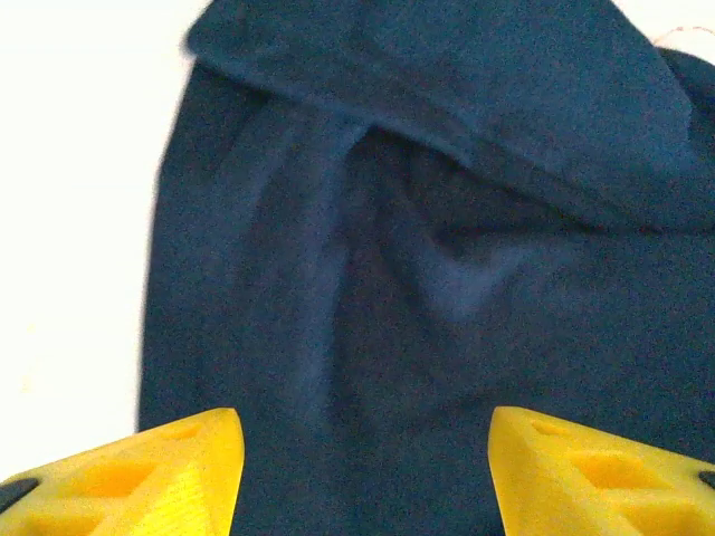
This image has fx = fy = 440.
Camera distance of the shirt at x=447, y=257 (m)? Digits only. 0.174
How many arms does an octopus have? An octopus has eight arms.
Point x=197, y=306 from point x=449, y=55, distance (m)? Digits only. 0.135
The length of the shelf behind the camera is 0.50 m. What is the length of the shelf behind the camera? The shelf behind the camera is 0.50 m long.
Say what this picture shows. The picture shows a dark blue, partly folded cloth on a white surface, with two yellow gripper fingers in front of it.
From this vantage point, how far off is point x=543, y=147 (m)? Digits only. 0.173
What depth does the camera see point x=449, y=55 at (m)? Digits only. 0.166
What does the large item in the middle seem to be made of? Soft fabric
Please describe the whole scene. A large piece of dark blue cloth lies on a white surface, with its upper part folded over and some creases in the middle. Two yellow gripper fingers reach in from the bottom left and bottom right corners.
